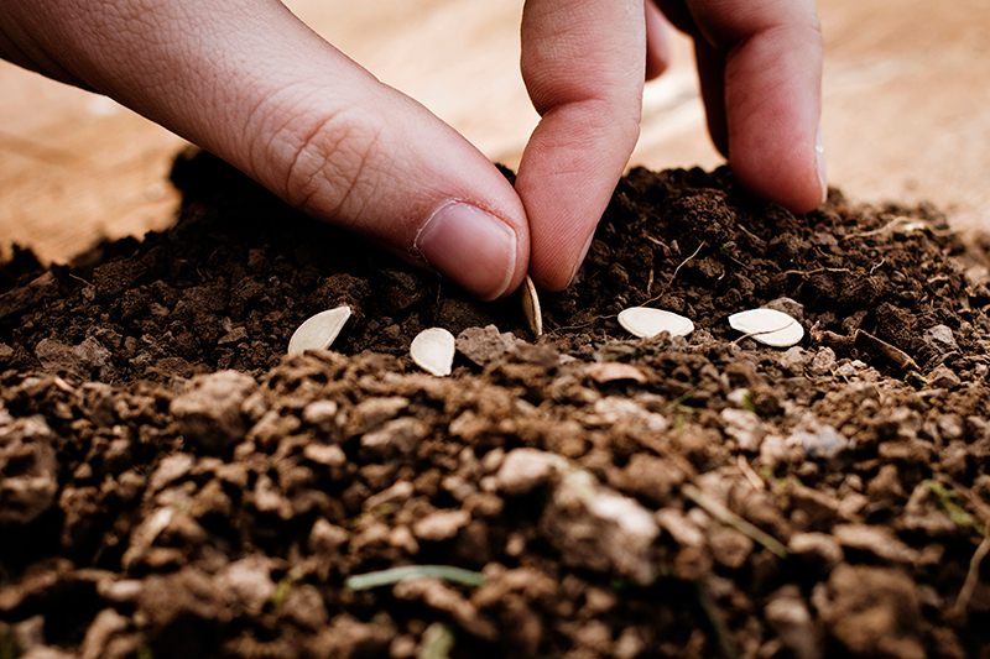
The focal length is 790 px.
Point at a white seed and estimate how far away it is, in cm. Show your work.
Pixel: (654, 322)
Edge pixels: (619, 318), (693, 327)
Size in the image = sqrt((693 - 619)^2 + (327 - 318)^2) = 75 px
Real size: about 1.2 cm
Distance from the camera = focal length * real size / size in the image = 790 * 1.2 / 75 = 12.6 cm
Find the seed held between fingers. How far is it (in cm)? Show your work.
Pixel: (532, 307)
Edge pixels: (526, 275), (537, 339)
Size in the image = sqrt((537 - 526)^2 + (339 - 275)^2) = 65 px
Real size: about 1.1 cm
Distance from the camera = focal length * real size / size in the image = 790 * 1.1 / 65 = 13.4 cm
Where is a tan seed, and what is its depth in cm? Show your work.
Pixel: (318, 330)
Edge pixels: (288, 351), (349, 309)
Size in the image = sqrt((349 - 288)^2 + (351 - 309)^2) = 74 px
Real size: about 1.1 cm
Distance from the camera = focal length * real size / size in the image = 790 * 1.1 / 74 = 11.7 cm
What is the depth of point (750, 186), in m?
0.165
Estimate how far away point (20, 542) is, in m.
0.095
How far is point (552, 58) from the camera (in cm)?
14.7
